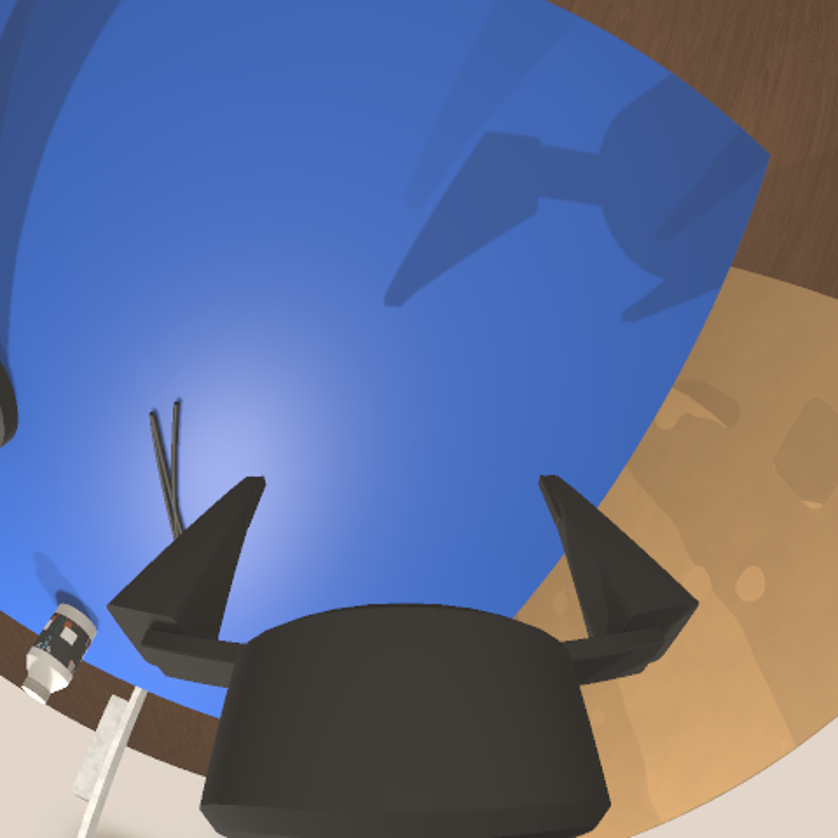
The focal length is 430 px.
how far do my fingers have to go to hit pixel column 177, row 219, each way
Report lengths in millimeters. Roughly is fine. 115 left, 101 up, 81 forward
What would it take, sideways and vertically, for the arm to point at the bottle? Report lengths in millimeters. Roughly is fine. 348 left, 243 down
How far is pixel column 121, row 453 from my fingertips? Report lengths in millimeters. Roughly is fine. 208
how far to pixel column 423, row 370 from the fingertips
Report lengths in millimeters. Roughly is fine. 77
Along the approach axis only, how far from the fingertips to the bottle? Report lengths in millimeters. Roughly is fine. 15
